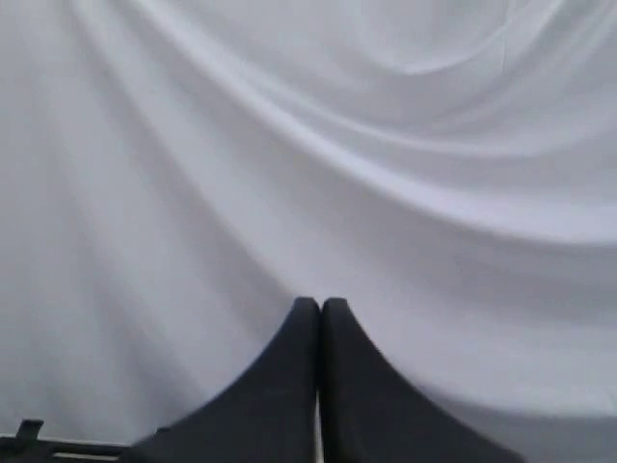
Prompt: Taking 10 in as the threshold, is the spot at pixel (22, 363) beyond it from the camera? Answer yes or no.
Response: yes

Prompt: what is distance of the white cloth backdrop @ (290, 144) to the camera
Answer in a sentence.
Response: The camera is 19.7 in from the white cloth backdrop @ (290, 144).

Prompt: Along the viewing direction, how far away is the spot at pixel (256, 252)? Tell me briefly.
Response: Close to 20.7 in.

